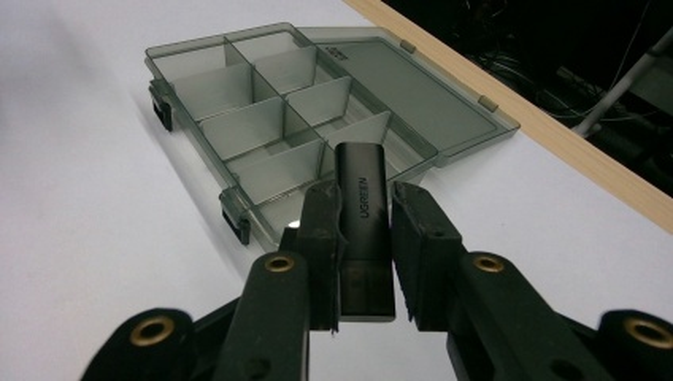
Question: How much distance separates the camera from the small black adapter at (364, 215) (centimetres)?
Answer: Estimated at 9.2 cm.

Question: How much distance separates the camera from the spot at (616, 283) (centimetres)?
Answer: Estimated at 24.2 cm.

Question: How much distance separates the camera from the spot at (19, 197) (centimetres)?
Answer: Estimated at 21.4 cm.

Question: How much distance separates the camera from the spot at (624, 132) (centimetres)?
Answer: Estimated at 158.9 cm.

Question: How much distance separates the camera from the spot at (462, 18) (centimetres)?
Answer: Estimated at 163.8 cm.

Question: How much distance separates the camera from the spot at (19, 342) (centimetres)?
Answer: Estimated at 16.7 cm.

